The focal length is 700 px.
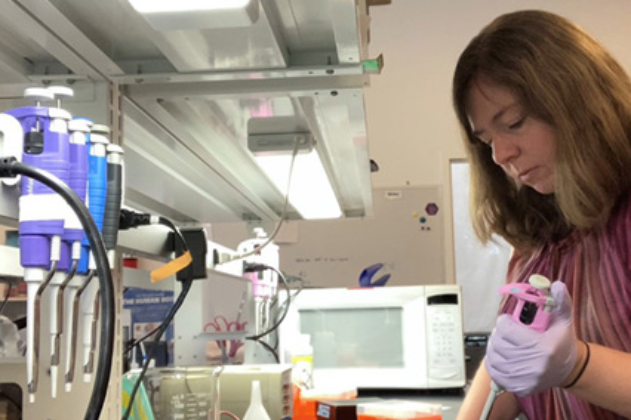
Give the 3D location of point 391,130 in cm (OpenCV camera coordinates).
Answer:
(45, -47, 412)

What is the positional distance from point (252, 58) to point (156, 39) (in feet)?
0.55

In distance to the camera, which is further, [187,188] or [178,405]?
[187,188]

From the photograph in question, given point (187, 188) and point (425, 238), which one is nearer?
point (187, 188)

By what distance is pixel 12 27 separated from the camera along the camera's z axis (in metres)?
0.99

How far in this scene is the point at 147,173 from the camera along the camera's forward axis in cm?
198

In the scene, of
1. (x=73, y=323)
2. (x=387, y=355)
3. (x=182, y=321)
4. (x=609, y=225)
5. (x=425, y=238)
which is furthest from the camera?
(x=425, y=238)

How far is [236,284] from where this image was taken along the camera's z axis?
13.9 feet

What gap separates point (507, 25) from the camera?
1268mm

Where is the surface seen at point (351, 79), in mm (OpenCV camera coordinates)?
(64, -229, 1226)

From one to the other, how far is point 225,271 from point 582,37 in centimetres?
99

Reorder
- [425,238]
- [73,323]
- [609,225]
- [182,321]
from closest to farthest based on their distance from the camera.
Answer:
[73,323] → [609,225] → [182,321] → [425,238]

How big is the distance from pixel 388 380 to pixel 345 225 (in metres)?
1.70

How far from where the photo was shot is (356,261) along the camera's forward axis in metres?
4.09

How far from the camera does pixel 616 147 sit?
1144mm

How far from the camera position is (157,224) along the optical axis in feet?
3.66

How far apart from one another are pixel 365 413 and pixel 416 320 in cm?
112

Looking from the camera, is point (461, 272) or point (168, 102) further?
point (461, 272)

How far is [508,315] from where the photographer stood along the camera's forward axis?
3.59ft

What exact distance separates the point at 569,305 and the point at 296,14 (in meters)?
0.59

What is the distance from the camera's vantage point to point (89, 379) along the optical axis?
0.96m

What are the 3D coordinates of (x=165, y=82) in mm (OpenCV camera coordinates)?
(-258, -220, 1221)

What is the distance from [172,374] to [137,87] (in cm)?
53
